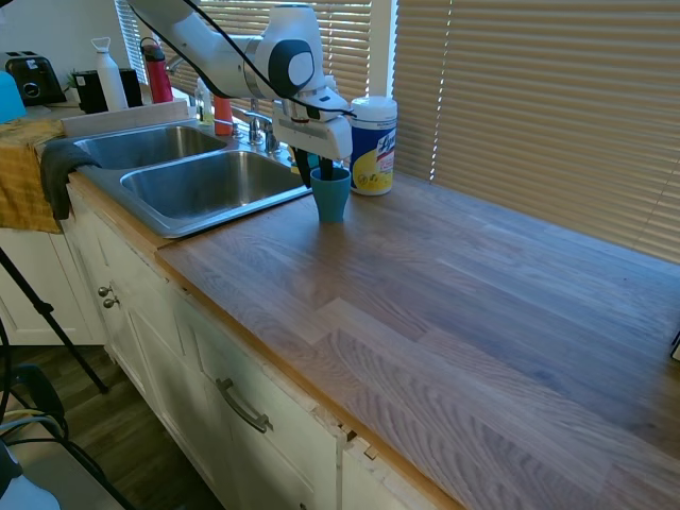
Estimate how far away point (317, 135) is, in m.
0.78
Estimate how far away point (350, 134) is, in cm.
75.8
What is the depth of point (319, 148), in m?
0.79
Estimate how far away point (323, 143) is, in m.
0.78
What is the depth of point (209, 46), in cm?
64.7
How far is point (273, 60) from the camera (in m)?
0.62
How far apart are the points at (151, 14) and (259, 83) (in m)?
0.18
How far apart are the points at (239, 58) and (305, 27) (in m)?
0.12
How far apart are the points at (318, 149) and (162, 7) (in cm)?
37.5
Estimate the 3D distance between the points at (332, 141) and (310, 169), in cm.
14.5
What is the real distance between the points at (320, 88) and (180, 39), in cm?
24.1
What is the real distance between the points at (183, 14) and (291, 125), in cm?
35.6
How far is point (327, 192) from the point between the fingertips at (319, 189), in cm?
3.5
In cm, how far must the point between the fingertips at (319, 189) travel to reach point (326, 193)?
3.6
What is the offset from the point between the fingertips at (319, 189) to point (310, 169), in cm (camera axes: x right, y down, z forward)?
-1.8, -4.2, -0.3
